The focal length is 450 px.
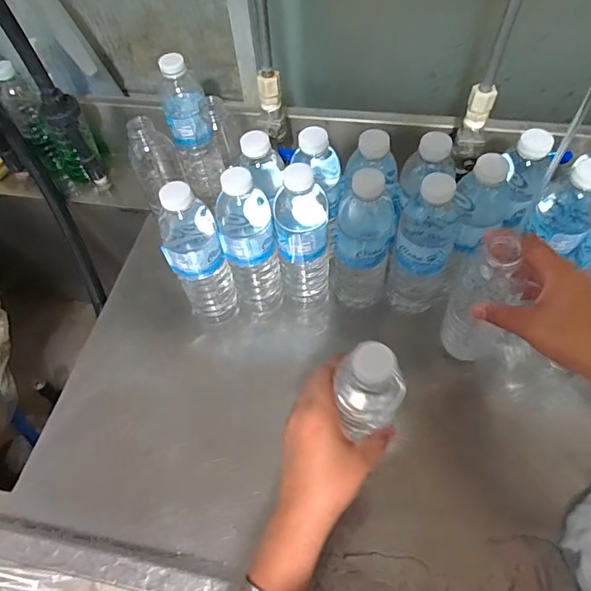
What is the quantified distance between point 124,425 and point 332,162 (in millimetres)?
387

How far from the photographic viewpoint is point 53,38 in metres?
0.655

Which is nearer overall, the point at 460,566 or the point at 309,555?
the point at 309,555

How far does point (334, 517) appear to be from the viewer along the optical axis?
356 mm

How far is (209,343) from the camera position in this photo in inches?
23.09

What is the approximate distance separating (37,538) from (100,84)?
66.5cm

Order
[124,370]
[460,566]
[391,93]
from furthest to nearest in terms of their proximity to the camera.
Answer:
1. [391,93]
2. [124,370]
3. [460,566]

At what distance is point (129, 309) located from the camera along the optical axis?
1.963 feet

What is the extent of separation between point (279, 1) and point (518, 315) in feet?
1.784

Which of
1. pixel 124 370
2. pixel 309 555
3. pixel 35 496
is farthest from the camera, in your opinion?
pixel 124 370

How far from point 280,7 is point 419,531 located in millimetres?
684

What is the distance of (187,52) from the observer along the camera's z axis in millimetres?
763

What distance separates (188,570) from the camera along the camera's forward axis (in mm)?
443

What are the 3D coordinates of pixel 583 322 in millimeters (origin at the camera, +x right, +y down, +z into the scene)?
(219, 20, 344)

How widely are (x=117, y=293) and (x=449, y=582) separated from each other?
0.504 m

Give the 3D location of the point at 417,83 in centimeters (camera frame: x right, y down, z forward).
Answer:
(18.6, -32.4, 69.3)

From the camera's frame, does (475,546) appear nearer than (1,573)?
Yes

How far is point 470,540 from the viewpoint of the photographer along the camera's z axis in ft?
1.458

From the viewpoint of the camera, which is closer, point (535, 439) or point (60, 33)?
point (535, 439)

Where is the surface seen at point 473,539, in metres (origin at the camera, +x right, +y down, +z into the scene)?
(0.175, 0.240, 0.445)

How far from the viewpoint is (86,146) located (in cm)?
70.3

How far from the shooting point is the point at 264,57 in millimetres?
525

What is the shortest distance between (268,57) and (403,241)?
10.45 inches
